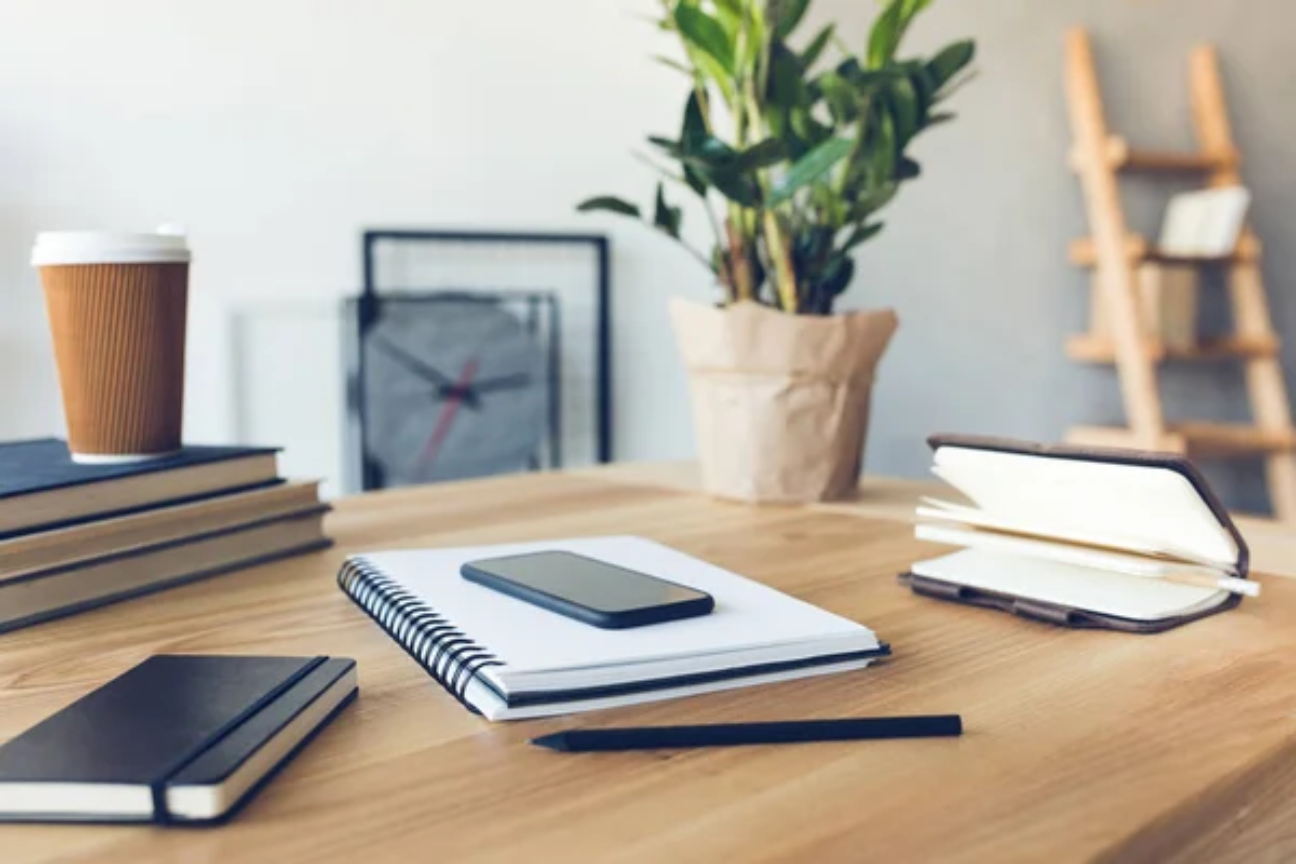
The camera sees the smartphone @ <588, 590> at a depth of 76 cm.
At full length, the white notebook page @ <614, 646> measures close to 20 cm.
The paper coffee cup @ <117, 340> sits 90 cm from the camera.
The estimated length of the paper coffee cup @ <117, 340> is 11 cm.
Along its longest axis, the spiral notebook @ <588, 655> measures 21 cm.
